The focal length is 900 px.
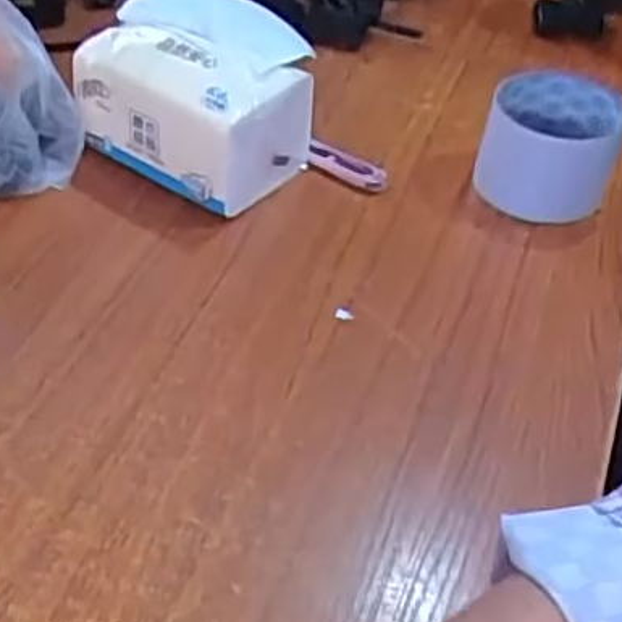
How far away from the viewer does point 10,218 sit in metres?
0.548

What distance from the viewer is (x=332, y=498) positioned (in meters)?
0.428

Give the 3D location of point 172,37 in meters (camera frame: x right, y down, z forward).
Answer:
(-0.085, -0.165, 0.554)

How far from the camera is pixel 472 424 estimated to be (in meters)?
0.465

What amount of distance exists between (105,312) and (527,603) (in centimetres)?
29.1

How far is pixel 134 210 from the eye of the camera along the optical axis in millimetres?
565

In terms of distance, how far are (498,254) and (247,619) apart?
0.955 ft

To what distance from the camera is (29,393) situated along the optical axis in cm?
45.2

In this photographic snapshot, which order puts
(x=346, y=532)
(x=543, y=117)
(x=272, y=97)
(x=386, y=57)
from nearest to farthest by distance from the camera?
(x=346, y=532) < (x=272, y=97) < (x=543, y=117) < (x=386, y=57)

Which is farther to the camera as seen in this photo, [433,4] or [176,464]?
[433,4]

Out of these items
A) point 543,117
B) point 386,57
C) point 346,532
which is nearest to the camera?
point 346,532

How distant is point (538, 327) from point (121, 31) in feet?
1.034

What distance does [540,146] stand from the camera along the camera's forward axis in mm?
565

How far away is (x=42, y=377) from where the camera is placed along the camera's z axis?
46.0 centimetres

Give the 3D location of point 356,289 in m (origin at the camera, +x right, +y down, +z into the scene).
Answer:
(0.026, -0.012, 0.536)

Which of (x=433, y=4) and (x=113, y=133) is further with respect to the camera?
(x=433, y=4)

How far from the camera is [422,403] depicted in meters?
0.475

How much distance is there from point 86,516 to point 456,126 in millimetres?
408

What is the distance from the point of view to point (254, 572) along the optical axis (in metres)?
0.392

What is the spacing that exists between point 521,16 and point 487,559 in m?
0.553

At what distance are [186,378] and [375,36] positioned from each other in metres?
0.385

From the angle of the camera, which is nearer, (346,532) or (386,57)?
(346,532)

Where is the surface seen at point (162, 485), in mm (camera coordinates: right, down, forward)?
(-71, 83, 420)
